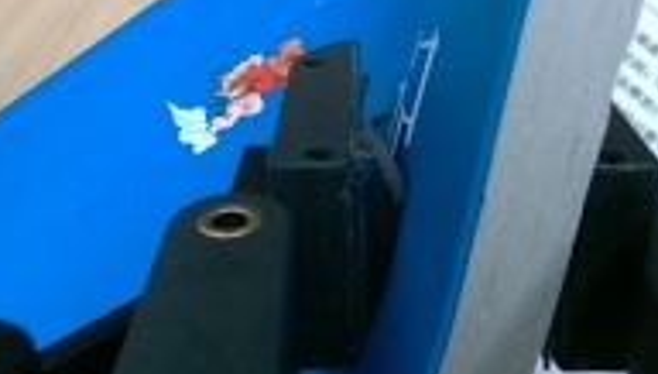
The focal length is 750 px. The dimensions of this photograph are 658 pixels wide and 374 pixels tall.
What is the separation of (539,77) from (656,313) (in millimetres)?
29

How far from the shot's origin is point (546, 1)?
0.069 m

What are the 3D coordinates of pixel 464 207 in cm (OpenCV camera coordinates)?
(1.4, 0.2, 7.5)

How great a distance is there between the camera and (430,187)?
8.8cm

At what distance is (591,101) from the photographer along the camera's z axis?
0.236 feet

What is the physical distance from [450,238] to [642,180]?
22 millimetres

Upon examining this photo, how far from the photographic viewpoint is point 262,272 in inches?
2.72

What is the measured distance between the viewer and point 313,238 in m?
0.083

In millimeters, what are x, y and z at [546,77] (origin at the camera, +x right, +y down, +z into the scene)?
(21, -11, 71)

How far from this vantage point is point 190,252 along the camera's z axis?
72 millimetres

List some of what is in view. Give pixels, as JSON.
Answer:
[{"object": "blue cover", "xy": [176, 60]}]

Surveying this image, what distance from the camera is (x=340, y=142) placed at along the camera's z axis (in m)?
0.085

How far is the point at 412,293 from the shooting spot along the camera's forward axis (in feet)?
0.276
